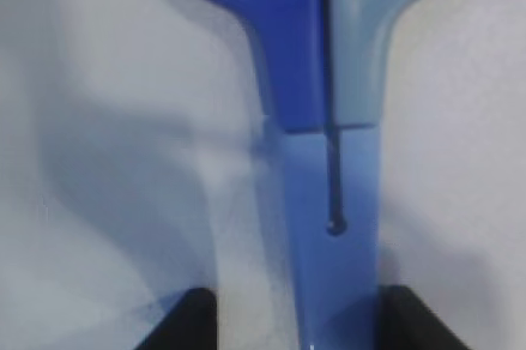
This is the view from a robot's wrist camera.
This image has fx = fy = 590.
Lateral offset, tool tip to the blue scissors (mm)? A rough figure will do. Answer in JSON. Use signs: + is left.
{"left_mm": -3}
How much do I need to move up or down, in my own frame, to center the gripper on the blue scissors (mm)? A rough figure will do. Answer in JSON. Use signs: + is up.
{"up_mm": 62}
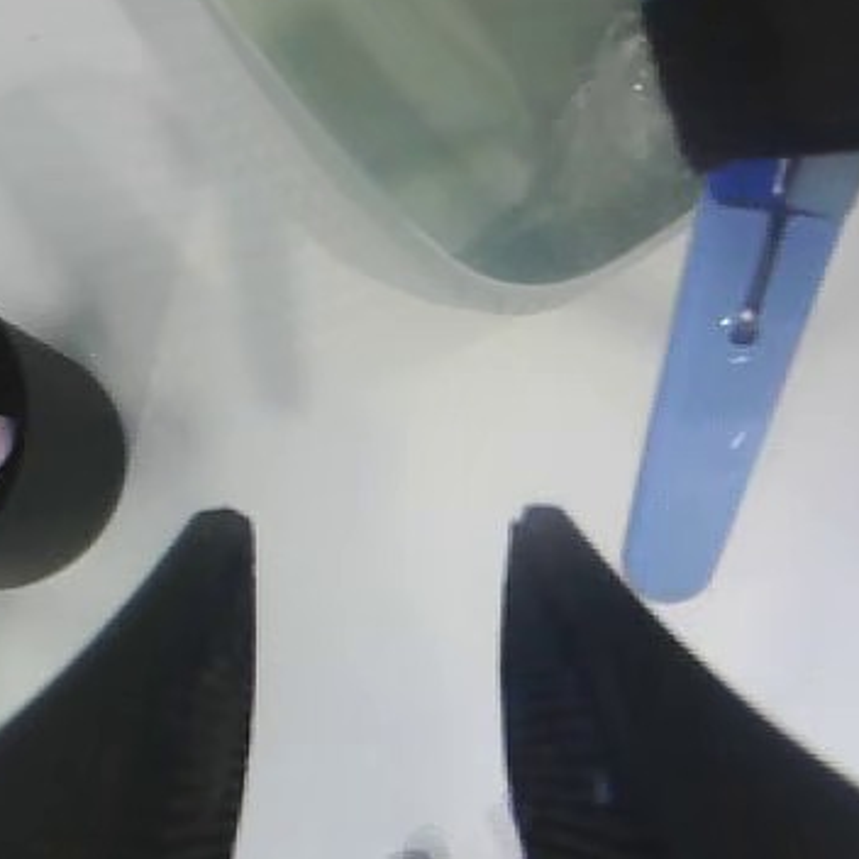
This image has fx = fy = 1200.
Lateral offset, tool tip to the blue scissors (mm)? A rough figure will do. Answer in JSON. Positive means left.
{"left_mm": -52}
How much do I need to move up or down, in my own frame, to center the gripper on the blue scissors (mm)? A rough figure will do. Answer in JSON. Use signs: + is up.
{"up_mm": 24}
